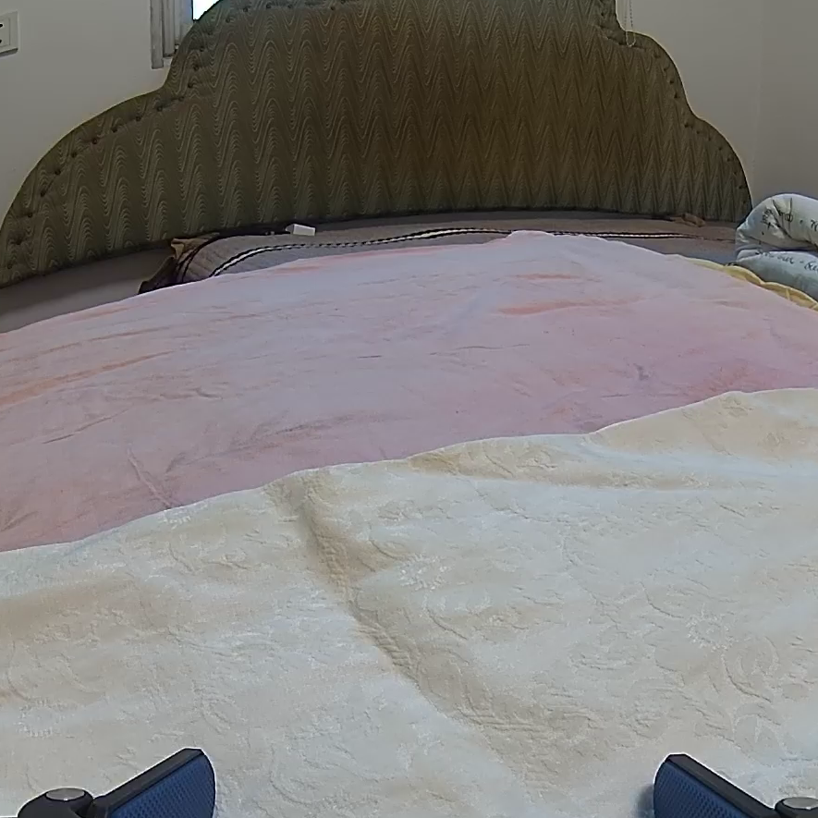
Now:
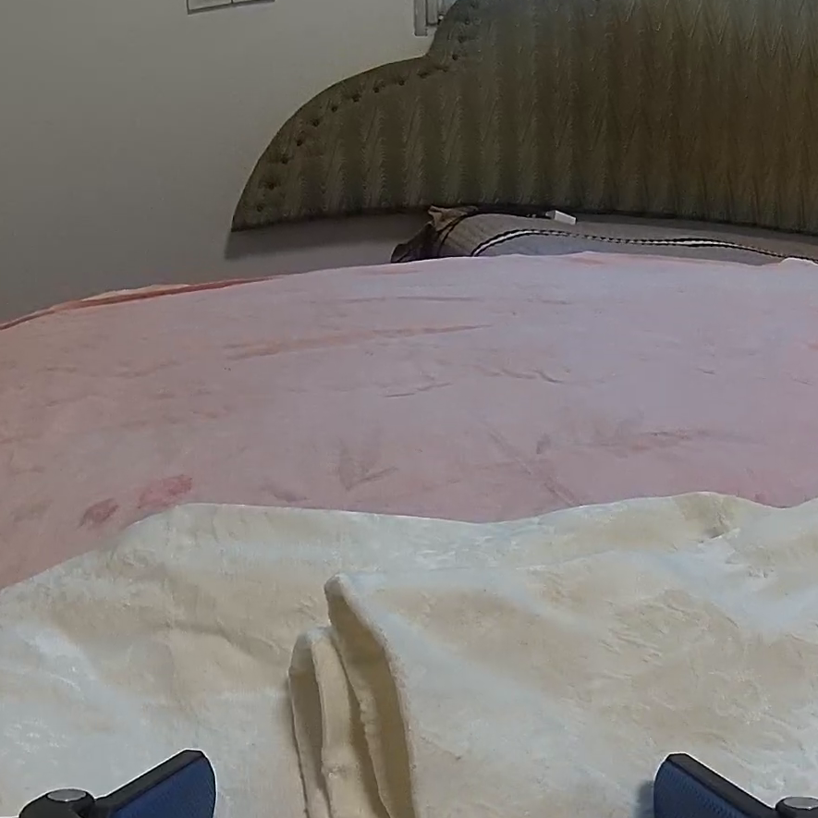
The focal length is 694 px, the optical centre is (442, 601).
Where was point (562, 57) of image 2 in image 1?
[298, 72]
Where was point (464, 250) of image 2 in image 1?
[194, 278]
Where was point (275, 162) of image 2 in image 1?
[21, 217]
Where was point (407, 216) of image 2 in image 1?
[151, 252]
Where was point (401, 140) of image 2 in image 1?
[141, 177]
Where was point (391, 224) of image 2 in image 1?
[136, 262]
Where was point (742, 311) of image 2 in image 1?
[438, 291]
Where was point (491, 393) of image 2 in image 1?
[145, 420]
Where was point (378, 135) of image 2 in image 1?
[119, 175]
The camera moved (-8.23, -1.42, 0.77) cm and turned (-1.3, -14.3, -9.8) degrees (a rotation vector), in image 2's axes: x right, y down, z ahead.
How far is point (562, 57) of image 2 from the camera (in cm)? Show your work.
Same point in image 1: (298, 72)
Lens distortion: too large to triangulate
Depth by eye ~ 114.5 cm
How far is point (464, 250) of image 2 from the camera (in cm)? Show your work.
Same point in image 1: (194, 278)
Lens distortion: too large to triangulate
Depth by eye ~ 112.2 cm
